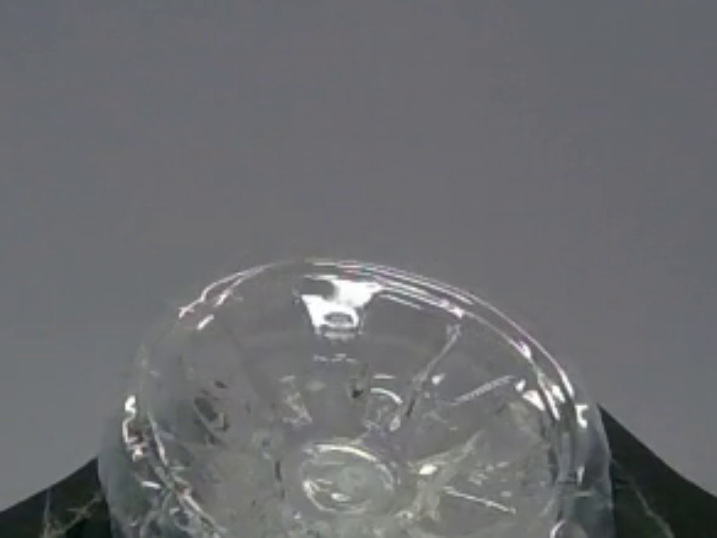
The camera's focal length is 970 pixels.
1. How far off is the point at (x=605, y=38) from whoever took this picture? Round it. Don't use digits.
Fifty-seven centimetres.
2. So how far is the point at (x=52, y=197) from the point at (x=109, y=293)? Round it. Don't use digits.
Seven centimetres.
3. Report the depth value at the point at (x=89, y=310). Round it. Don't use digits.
Sixty-five centimetres.
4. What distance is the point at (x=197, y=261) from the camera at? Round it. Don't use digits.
Sixty-four centimetres.
